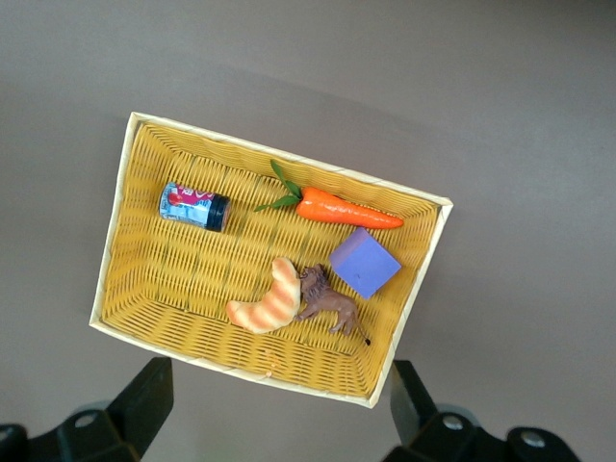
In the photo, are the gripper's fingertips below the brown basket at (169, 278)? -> yes
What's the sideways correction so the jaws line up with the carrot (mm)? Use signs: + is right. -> 26
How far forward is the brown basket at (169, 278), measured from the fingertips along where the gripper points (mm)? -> 355
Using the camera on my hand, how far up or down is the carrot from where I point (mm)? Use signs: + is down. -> -56
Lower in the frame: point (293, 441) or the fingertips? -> point (293, 441)
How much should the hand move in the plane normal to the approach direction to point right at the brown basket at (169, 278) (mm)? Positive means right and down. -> [-183, 46]
